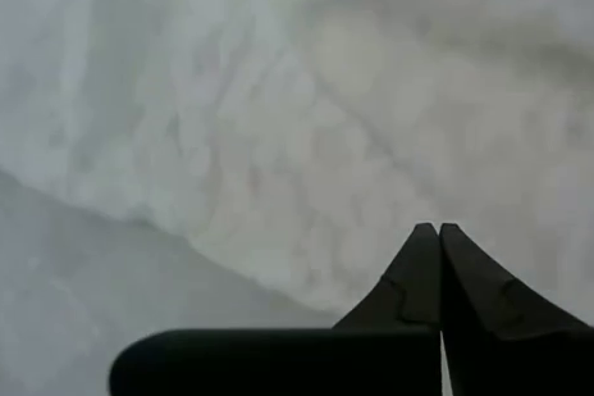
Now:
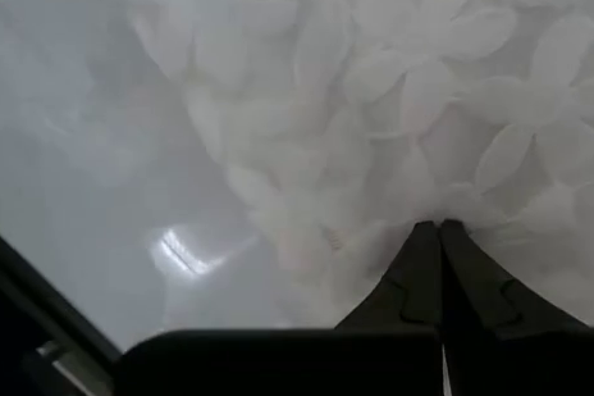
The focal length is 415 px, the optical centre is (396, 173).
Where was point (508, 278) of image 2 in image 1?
on the gripper
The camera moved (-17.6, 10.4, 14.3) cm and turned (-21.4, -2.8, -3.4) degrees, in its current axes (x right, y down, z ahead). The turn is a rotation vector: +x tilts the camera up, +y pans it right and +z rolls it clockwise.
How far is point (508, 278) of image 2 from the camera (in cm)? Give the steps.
Same point in image 1: it moves with the camera, so can't triangulate
Depth by eye ≈ 7.4 cm
